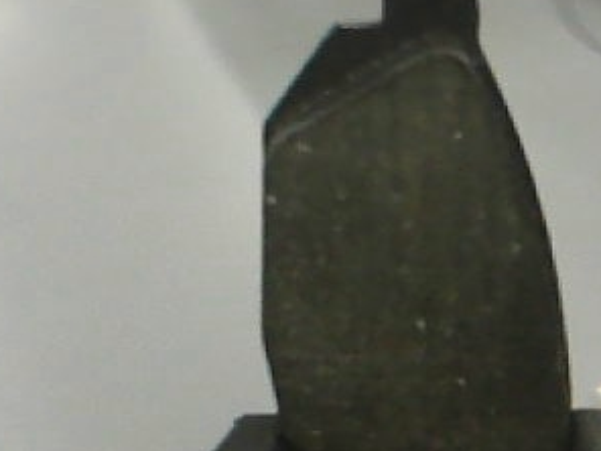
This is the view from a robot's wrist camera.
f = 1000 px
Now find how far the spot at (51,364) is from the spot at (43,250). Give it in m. 0.33
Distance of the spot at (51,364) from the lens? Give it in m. 1.72
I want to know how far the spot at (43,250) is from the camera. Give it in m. 1.99
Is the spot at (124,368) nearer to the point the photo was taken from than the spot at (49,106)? yes
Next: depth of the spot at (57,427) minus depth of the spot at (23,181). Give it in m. -0.61
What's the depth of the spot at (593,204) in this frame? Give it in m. 1.88
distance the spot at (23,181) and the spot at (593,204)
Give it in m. 1.19
